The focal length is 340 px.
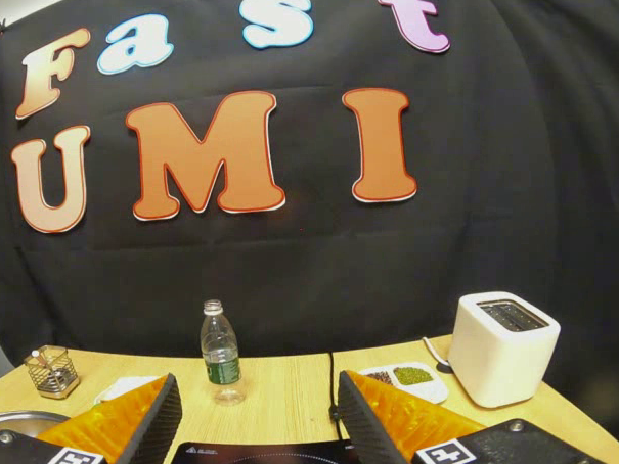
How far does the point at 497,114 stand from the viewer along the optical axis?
0.741m

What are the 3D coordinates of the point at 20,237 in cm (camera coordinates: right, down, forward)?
(-84.5, 1.6, 68.0)

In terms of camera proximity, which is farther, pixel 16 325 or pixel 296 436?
pixel 16 325

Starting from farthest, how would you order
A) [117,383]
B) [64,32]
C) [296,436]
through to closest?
1. [64,32]
2. [117,383]
3. [296,436]

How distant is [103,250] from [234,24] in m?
0.761

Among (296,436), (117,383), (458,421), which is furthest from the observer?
(117,383)

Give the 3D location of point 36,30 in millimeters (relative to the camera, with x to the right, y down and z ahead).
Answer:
(-866, -807, 574)

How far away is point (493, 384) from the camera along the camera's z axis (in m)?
0.394

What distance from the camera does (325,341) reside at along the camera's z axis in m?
0.821

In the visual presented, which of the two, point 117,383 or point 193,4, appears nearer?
point 117,383

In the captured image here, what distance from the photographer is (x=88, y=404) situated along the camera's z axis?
0.437m

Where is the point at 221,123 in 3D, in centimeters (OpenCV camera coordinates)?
(-19.3, -28.4, 68.5)

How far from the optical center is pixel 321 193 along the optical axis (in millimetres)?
745

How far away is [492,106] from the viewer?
2.415 ft

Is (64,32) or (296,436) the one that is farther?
(64,32)

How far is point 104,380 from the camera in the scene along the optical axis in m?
0.530

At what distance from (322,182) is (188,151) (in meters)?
0.320

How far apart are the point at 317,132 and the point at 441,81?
38.6cm

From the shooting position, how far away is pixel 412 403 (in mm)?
110

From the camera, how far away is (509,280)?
33.21 inches

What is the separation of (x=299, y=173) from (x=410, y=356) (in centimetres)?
52.7

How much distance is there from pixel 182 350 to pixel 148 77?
83.4 cm

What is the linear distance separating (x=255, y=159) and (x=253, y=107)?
14.0 centimetres
